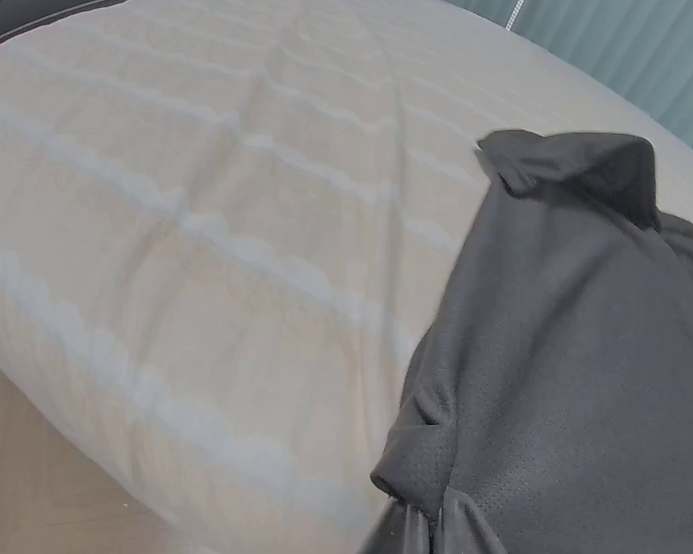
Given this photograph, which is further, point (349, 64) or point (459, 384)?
point (349, 64)

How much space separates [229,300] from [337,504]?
0.090 m

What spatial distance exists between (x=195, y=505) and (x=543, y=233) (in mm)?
238

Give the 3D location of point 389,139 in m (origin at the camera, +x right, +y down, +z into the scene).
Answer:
(0.028, -0.100, 0.245)

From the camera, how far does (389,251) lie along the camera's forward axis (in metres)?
0.176

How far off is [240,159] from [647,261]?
0.993 ft

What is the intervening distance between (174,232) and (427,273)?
4.93 inches

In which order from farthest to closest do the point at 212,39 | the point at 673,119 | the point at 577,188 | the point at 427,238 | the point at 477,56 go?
the point at 673,119 → the point at 477,56 → the point at 212,39 → the point at 577,188 → the point at 427,238

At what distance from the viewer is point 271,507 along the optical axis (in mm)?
108

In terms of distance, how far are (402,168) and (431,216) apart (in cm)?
4.7

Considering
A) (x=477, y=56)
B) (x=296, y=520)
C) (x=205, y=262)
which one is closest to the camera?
(x=296, y=520)

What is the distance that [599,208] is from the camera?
0.241 meters

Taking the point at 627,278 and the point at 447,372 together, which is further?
the point at 627,278

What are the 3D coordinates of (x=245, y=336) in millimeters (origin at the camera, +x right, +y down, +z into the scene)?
(-40, 23, 138)

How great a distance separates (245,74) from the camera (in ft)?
0.926

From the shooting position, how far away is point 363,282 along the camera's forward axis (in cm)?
16.3

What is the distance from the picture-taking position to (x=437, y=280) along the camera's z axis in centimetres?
17.0

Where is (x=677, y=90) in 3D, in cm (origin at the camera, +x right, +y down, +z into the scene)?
(130.8, -85.3, 94.2)

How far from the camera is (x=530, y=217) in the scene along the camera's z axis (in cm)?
20.9

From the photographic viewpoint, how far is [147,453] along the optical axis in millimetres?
121

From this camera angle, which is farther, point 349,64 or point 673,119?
point 673,119

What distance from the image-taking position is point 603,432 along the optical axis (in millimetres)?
120

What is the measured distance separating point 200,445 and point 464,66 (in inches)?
21.29
